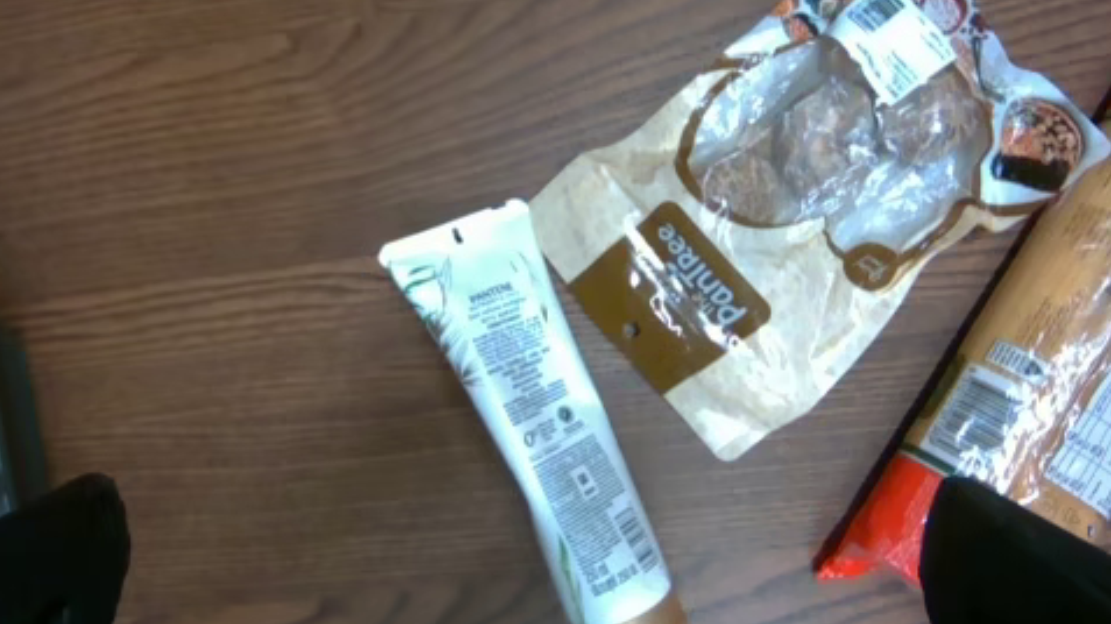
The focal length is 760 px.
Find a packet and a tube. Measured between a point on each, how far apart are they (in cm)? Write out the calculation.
Packet: at (739, 229), depth ≈ 33.5 cm
Tube: at (466, 268), depth ≈ 34.6 cm
Difference in the image plane ≈ 12.3 cm
Depth difference = 34.6 − 33.5 = 1.1 cm
Total distance = √(difference in the image plane² + depth difference²) = √(12.3² + 1.1²) = 12.3 cm
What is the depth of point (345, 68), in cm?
39.1
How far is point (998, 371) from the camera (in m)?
0.32
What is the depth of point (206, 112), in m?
0.40
